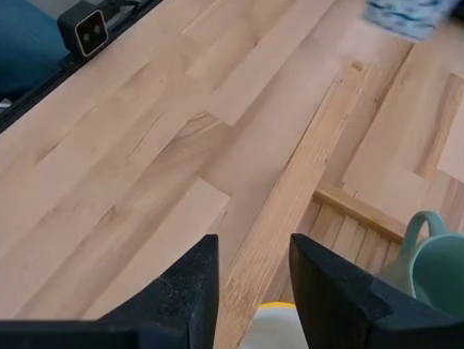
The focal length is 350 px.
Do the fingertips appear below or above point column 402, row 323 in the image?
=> above
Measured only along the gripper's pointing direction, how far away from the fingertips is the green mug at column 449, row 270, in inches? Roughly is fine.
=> 6 inches
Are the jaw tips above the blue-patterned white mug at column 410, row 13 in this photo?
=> no
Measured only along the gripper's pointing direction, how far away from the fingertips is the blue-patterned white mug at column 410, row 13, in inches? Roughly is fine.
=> 11 inches
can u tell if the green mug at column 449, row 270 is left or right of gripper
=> right
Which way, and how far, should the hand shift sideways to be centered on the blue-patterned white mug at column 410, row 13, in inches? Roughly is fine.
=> right by 7 inches
